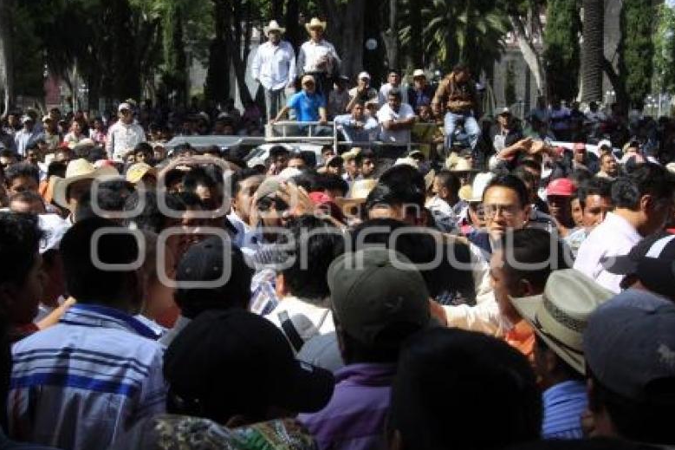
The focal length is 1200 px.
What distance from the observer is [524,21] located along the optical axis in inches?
2002

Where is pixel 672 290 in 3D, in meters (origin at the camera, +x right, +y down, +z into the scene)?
(1.16, 0.23, 4.17)

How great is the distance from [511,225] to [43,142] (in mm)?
14910

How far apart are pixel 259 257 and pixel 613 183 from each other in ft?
8.72

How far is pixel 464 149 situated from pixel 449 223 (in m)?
7.25

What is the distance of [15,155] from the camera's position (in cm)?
1536

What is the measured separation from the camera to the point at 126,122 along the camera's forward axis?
17.4 meters

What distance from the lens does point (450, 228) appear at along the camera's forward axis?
8.07 metres

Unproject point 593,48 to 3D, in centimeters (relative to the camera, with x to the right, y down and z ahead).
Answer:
(642, -443, 3015)

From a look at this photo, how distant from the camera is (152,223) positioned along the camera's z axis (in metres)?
6.19

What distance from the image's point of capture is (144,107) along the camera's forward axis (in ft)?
119

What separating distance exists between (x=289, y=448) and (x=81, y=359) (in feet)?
3.57

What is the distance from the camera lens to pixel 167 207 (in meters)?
6.34

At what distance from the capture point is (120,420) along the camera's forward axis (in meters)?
3.59

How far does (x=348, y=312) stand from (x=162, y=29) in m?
53.6

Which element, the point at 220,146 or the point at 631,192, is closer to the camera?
the point at 631,192

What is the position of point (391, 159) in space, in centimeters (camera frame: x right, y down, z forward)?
(68, -83, 1518)

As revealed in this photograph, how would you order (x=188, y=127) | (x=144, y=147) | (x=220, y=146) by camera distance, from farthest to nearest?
(x=188, y=127) → (x=220, y=146) → (x=144, y=147)

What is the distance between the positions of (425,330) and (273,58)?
49.9ft

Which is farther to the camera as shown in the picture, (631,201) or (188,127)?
(188,127)

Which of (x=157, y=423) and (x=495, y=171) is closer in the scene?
(x=157, y=423)

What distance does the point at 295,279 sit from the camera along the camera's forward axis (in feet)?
16.3

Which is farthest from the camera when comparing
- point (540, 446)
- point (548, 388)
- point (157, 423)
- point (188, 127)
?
point (188, 127)
